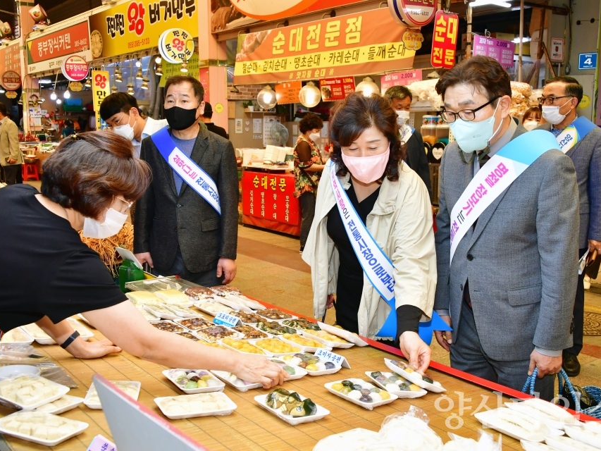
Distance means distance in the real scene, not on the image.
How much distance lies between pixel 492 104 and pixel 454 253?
589mm

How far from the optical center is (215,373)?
6.19 feet

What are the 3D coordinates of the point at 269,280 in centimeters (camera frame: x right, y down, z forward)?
(-36, 64, 671)

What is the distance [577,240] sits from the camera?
79.1 inches

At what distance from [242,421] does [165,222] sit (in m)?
1.98

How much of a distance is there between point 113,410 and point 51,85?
28.3 metres

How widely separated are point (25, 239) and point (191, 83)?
199 centimetres

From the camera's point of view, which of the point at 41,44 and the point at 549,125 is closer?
the point at 549,125

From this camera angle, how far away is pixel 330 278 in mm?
2582

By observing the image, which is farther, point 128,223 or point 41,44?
point 41,44

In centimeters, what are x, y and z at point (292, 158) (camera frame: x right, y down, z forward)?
(-13, -113, 971)

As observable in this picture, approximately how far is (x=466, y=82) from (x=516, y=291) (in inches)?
30.7

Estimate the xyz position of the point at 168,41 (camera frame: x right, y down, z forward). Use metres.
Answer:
(-2.27, -3.18, 9.89)

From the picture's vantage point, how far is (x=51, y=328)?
2.04 metres

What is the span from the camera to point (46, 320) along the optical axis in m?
2.05

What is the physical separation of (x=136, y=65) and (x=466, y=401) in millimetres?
15149

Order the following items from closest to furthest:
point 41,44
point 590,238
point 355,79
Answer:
point 590,238
point 355,79
point 41,44

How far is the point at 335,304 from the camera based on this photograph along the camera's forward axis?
8.82ft

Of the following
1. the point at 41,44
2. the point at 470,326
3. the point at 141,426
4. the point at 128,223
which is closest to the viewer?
the point at 141,426

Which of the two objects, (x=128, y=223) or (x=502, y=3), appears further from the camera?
(x=502, y=3)

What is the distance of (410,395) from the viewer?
174 cm

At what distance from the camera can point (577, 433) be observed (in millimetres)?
1493

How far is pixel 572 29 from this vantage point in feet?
28.5
